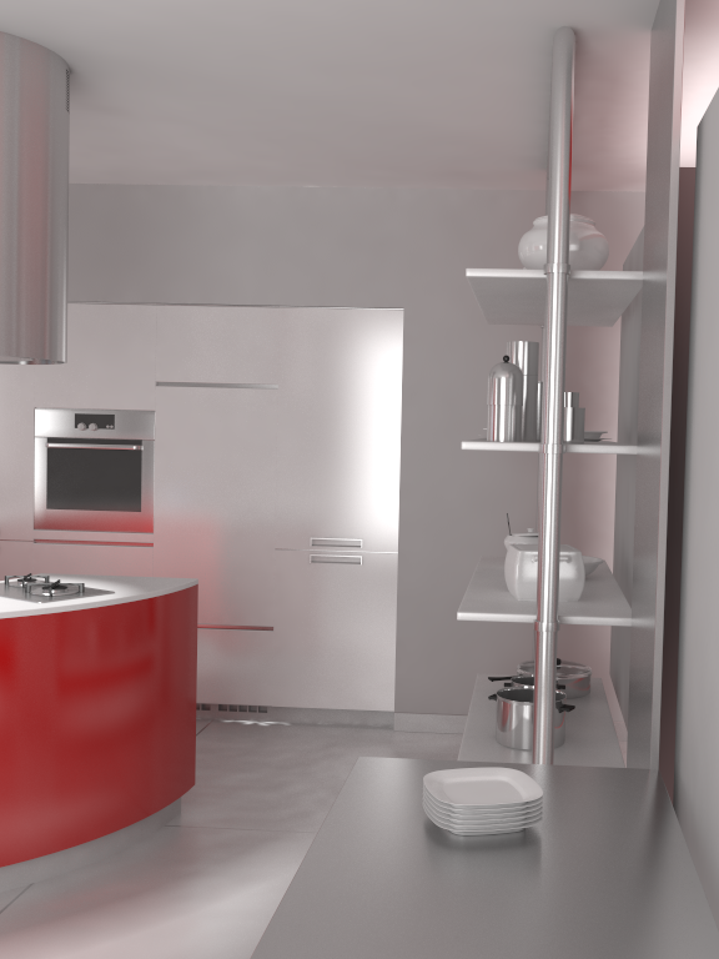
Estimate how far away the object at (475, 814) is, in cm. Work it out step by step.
Edges: (424, 813), (542, 817)
True size: about 23.8 cm
Size in pixels = sqrt((542 - 424)^2 + (817 - 813)^2) = 118 px
Focal length: about 1110 px
Depth = focal length * true size / size in pixels = 1110 * 23.8 / 118 = 223.9 cm
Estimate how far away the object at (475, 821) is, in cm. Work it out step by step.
Edges: (427, 818), (542, 817)
True size: about 23.1 cm
Size in pixels = sqrt((542 - 427)^2 + (818 - 817)^2) = 115 px
Depth = focal length * true size / size in pixels = 1110 * 23.1 / 115 = 223.0 cm
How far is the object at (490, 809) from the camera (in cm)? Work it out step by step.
Edges: (423, 804), (542, 810)
True size: about 24.1 cm
Size in pixels = sqrt((542 - 423)^2 + (810 - 804)^2) = 119 px
Depth = focal length * true size / size in pixels = 1110 * 24.1 / 119 = 224.8 cm
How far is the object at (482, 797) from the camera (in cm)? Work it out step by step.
Edges: (422, 792), (542, 793)
True size: about 24.3 cm
Size in pixels = sqrt((542 - 422)^2 + (793 - 792)^2) = 120 px
Depth = focal length * true size / size in pixels = 1110 * 24.3 / 120 = 224.8 cm
